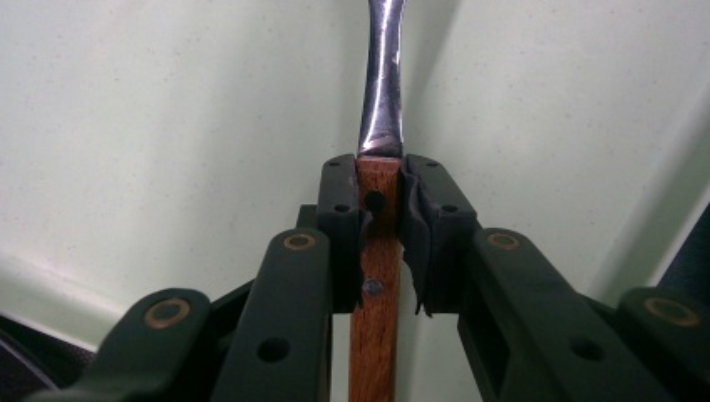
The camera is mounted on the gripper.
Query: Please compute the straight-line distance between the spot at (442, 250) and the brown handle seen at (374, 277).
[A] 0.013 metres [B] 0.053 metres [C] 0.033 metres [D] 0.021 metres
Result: [C]
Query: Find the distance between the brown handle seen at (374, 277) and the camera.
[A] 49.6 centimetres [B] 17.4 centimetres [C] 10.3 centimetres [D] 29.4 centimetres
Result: [C]
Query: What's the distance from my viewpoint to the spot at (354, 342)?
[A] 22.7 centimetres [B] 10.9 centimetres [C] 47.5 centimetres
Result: [B]
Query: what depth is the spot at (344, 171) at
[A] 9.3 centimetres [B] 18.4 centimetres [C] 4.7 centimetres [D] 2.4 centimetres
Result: [A]
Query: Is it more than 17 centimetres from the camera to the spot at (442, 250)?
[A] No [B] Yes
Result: [A]
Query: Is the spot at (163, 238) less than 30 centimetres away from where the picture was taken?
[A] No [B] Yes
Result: [B]
